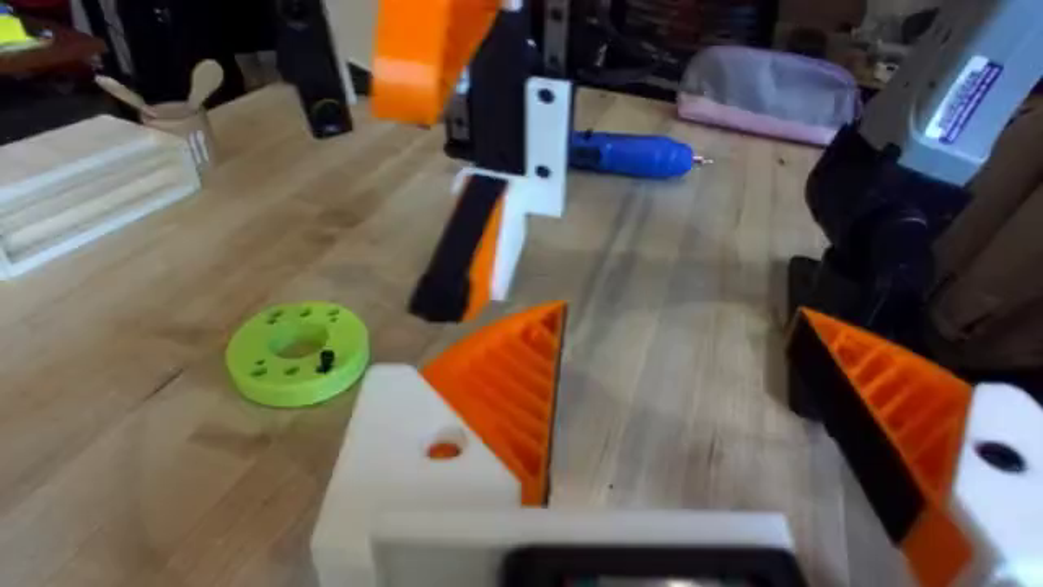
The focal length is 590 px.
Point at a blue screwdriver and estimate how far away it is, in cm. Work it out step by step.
Pixel: (639, 155)
Edges: (638, 177), (641, 136)
Size in the image = √((641 - 638)² + (177 - 136)²) = 41 px
Physical size ≈ 4.4 cm
Distance from the camera = focal length × physical size / size in the image = 590 × 4.4 / 41 = 63.3 cm
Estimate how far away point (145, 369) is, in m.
0.39
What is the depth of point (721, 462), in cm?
36.3
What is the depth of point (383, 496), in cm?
9.9
